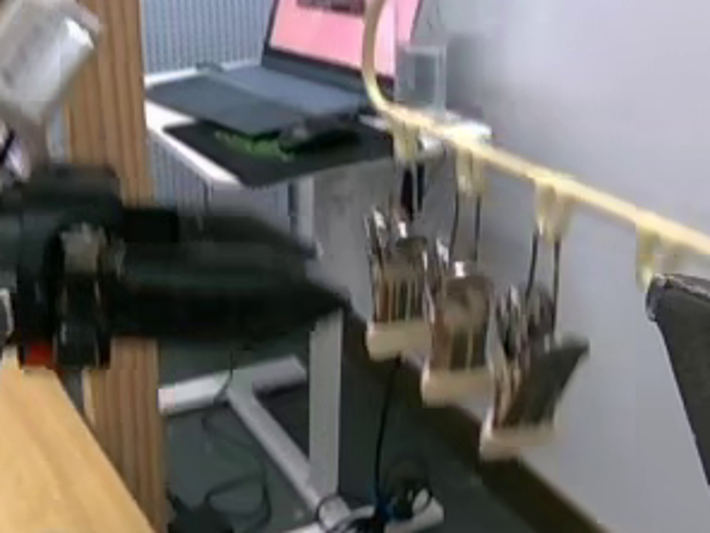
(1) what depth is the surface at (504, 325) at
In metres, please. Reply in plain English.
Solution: From the viewpoint of this photo, the surface at (504, 325) is 0.29 meters away.
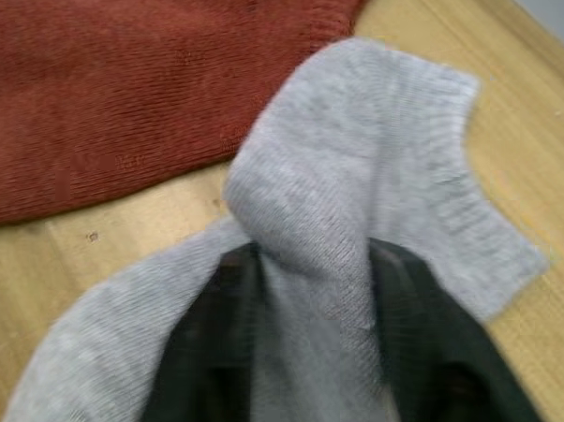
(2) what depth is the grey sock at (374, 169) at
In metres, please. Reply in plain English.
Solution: From the viewpoint of this photo, the grey sock at (374, 169) is 0.11 meters away.
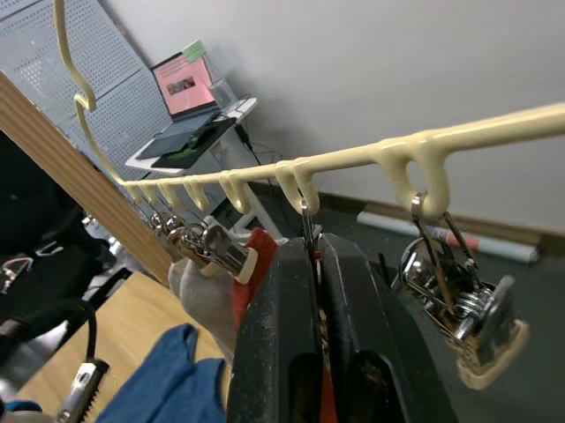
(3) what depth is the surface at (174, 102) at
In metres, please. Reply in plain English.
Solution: From the viewpoint of this photo, the surface at (174, 102) is 1.41 meters away.
